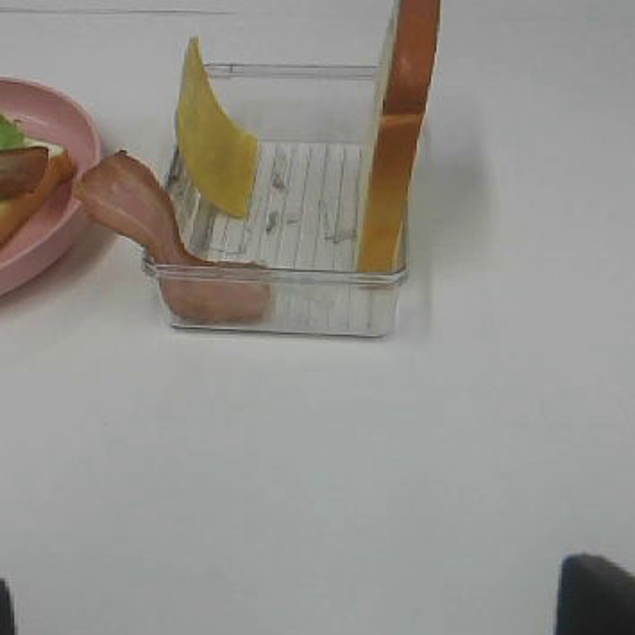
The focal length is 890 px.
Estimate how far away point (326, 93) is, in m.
0.56
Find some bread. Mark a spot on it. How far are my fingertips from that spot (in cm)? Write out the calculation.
Where the fingertips would meet: pixel (274, 629), depth ≈ 12.0 cm
Bread: pixel (412, 34), depth ≈ 40.1 cm
Ahead = object depth − fingertip depth = 40.1 − 12.0 = 28.1 cm
Right of the fingertips ≈ 6.2 cm
Down from the fingertips ≈ -19.2 cm
Straight-line distance = √(ahead² + right² + down²) = √(28.1² + 6.2² + (-19.2)²) = 34.6 cm
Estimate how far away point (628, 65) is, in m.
0.62
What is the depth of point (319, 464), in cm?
41.9
